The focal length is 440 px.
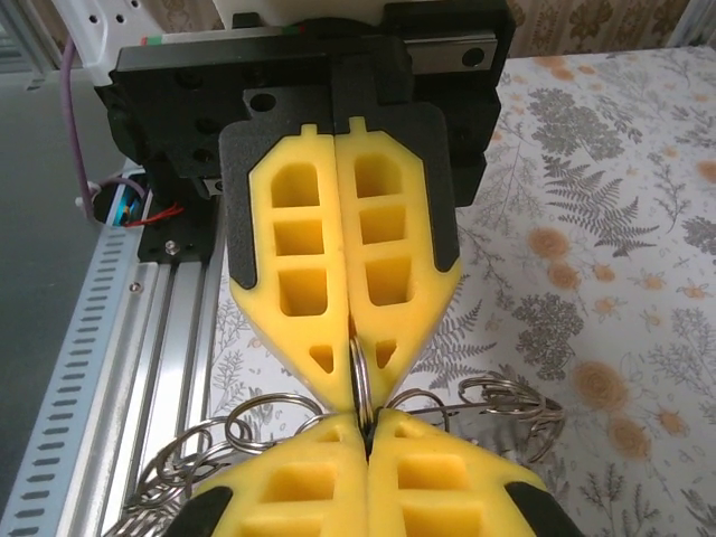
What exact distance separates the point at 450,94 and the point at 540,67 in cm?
60.1

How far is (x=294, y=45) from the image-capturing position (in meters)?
0.107

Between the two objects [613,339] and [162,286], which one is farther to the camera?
[162,286]

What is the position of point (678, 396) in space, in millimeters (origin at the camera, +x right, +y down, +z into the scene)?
(247, 100, 336)

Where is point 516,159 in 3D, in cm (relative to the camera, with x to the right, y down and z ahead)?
(18.1, -12.7, 50.8)

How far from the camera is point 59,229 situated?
45.3 cm

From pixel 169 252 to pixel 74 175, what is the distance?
19.6 centimetres

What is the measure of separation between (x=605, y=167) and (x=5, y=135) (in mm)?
741

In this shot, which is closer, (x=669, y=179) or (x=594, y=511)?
(x=594, y=511)

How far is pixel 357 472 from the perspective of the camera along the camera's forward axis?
67 millimetres

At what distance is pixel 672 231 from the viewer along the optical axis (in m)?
0.438

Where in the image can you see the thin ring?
[358,382]

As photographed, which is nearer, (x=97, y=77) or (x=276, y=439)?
(x=276, y=439)

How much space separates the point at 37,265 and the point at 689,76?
0.848 meters

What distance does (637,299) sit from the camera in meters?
0.390

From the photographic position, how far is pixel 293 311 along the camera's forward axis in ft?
0.348

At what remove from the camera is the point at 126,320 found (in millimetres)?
387

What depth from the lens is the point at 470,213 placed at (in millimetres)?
458
